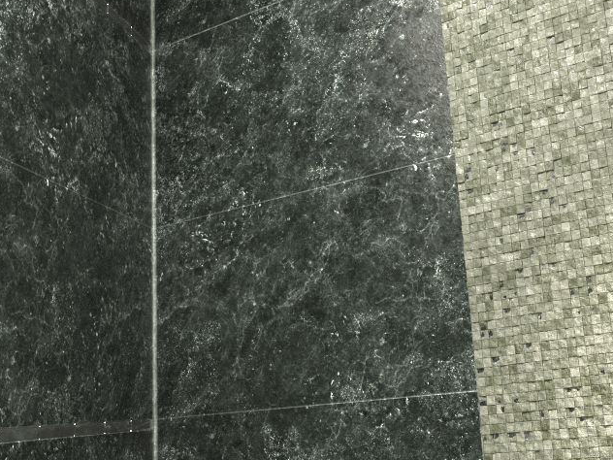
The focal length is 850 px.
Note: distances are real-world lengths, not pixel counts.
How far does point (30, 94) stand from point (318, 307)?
0.83 metres

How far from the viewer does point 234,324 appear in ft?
7.73

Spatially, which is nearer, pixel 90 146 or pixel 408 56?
pixel 408 56

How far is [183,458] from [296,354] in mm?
476

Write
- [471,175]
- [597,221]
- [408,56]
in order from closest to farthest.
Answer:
[597,221]
[471,175]
[408,56]

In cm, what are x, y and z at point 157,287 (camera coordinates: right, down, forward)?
(-42, 17, 257)

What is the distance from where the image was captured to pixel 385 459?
6.52ft

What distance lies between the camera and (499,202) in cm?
188

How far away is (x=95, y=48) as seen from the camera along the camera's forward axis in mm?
2357

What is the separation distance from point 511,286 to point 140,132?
1.27 m

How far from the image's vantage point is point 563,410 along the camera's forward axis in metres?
1.71

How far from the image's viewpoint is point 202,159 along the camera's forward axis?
2526 mm

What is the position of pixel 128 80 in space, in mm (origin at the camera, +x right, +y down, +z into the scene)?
(-500, -431, 2543)

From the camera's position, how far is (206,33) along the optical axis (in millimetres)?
2589

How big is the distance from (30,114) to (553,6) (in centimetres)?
120

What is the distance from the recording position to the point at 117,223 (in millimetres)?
2390

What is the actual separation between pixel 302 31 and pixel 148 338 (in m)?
0.97

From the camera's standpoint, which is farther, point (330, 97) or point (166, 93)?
point (166, 93)

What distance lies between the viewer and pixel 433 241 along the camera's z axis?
1980 millimetres

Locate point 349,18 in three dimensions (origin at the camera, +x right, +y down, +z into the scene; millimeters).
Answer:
(115, -557, 2238)

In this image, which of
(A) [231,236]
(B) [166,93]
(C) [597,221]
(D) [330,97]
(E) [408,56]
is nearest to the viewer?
(C) [597,221]

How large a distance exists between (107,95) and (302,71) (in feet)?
1.73

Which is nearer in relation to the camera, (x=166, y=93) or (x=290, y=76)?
(x=290, y=76)
